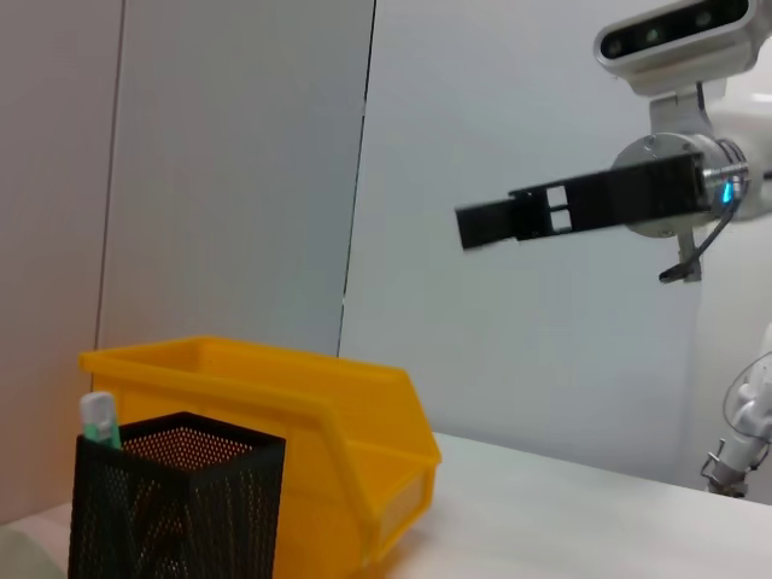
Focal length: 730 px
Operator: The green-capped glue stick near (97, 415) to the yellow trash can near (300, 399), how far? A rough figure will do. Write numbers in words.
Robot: Twelve centimetres.
